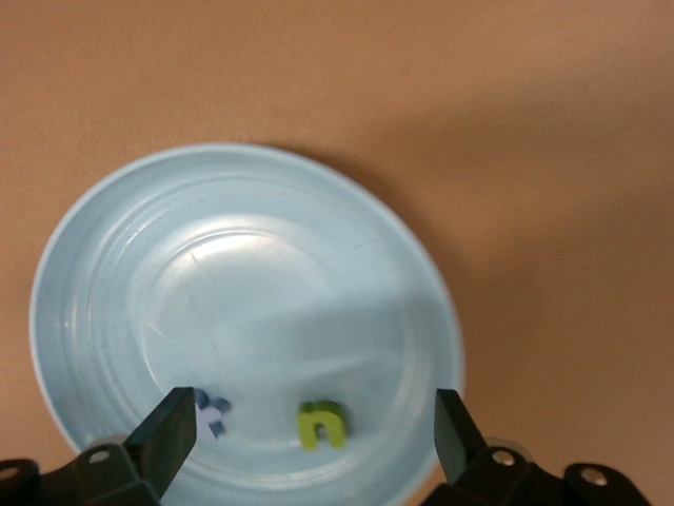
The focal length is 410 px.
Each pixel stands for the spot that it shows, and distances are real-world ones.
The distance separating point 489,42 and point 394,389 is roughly 6 inches.
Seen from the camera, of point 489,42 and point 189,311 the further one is point 189,311.
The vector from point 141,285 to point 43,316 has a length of 2 inches.
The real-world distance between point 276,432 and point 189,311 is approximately 3 inches.
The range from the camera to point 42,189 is 8 inches.
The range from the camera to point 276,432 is 8 inches.
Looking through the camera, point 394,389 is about 8 inches away.
